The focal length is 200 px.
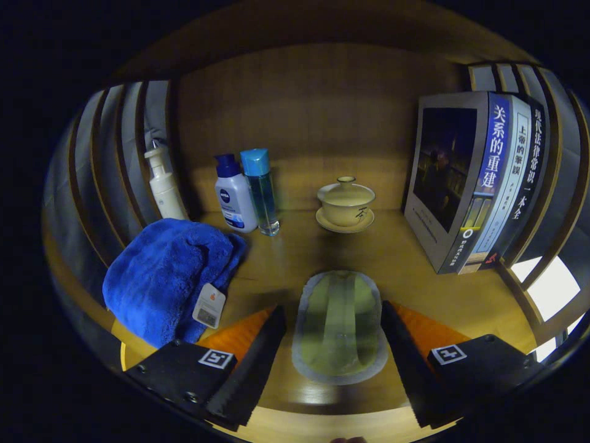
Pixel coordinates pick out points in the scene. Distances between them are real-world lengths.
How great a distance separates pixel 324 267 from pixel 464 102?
282mm

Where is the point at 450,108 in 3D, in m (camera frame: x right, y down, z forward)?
(0.165, -0.154, 0.141)

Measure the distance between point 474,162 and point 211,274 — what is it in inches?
11.73

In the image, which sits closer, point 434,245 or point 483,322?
point 483,322

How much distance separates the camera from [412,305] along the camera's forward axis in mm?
170

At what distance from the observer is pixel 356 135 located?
0.978 ft

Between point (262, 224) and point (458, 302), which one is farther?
point (262, 224)

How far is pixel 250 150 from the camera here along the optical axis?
261 millimetres

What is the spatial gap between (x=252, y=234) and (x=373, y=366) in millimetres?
288

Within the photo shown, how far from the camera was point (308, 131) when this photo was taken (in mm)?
311

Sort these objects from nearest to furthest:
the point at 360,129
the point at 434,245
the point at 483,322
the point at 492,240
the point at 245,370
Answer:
1. the point at 245,370
2. the point at 483,322
3. the point at 492,240
4. the point at 434,245
5. the point at 360,129

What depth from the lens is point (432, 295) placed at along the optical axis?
0.567 ft

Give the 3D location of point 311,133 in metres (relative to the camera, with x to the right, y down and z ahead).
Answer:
(0.021, -0.172, 0.312)

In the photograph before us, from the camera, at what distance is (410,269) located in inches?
8.59

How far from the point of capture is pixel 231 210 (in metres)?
0.321

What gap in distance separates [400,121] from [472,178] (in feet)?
0.650

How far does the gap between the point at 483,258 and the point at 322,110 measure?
35.1cm

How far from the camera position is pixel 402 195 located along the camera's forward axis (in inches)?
13.47

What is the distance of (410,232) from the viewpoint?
28.9cm

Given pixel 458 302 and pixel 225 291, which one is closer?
pixel 458 302

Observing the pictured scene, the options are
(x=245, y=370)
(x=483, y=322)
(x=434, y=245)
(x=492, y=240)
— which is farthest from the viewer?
(x=434, y=245)

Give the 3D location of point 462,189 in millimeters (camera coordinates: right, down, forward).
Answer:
(170, -41, 153)

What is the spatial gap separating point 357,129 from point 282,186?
0.599 ft
